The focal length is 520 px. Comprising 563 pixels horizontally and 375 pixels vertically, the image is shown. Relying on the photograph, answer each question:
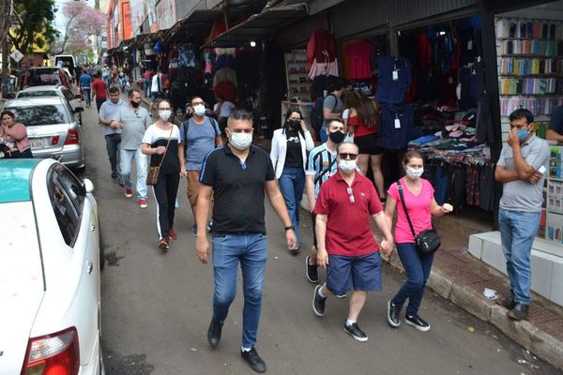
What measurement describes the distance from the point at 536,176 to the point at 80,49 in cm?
8289

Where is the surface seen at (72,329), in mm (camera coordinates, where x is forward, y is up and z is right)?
(2596, -716, -1052)

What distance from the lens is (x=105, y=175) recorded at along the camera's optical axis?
10.7m

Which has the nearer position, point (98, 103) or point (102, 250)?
point (102, 250)

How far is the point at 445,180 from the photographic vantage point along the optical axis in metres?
6.77

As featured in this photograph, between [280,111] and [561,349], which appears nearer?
[561,349]

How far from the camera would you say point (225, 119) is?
12.9 metres

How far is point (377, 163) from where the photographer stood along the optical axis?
7.86 meters

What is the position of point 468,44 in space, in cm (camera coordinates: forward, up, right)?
(835, 232, 303)

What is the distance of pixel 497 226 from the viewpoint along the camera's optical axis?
614 centimetres

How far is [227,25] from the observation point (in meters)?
12.9

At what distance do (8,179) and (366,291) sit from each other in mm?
2893

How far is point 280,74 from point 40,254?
1027 cm

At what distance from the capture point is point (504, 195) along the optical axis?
4.63 m

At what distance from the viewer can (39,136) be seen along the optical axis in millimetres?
9609

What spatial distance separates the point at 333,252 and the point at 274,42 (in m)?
9.15

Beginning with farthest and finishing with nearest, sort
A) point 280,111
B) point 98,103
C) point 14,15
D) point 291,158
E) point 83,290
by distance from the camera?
point 14,15 > point 98,103 > point 280,111 > point 291,158 > point 83,290

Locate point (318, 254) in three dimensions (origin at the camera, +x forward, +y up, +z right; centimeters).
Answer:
(427, -56, 31)

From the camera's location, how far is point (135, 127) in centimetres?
845

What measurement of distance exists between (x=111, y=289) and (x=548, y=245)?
4519 millimetres

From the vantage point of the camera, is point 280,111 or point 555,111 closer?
point 555,111

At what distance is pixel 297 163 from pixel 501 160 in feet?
7.52

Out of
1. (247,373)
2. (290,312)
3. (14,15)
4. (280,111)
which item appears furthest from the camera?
(14,15)
